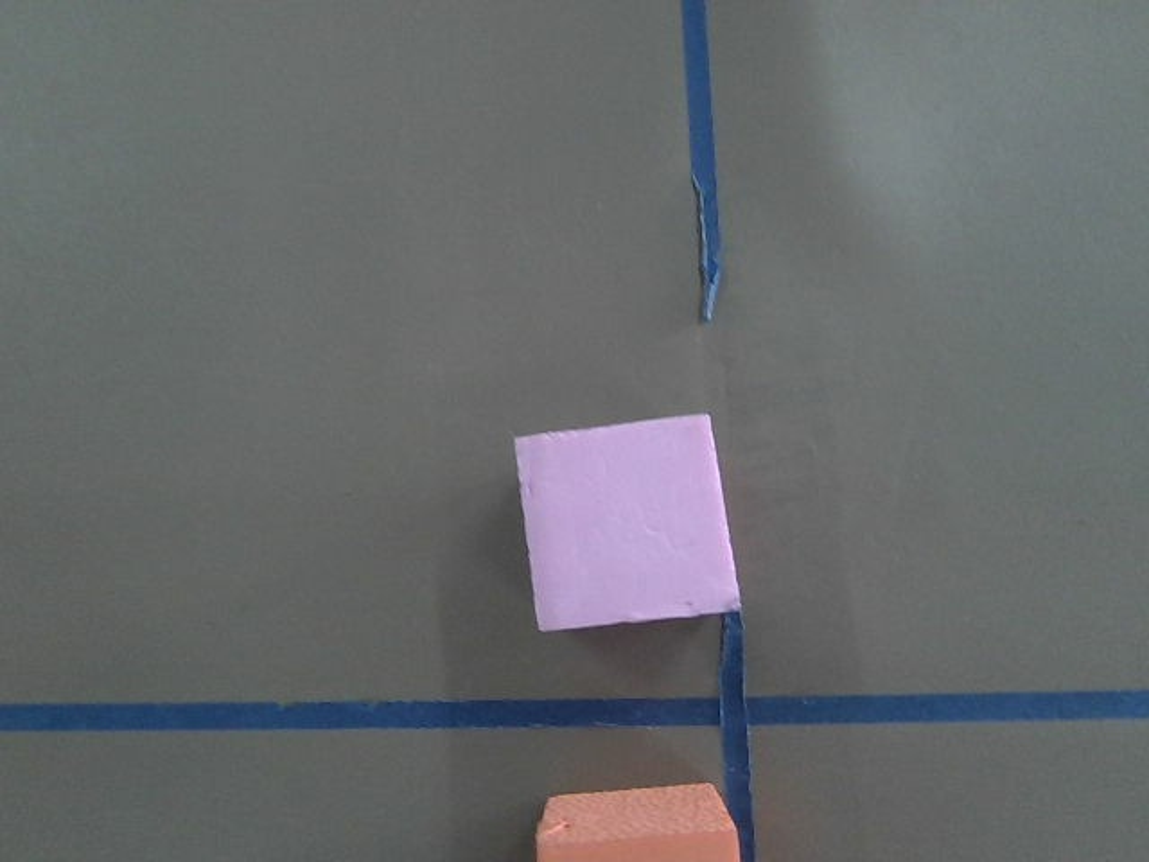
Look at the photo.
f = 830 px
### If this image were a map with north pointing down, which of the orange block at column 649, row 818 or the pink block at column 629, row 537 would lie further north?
the orange block

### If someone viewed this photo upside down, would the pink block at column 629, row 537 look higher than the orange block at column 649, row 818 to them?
no

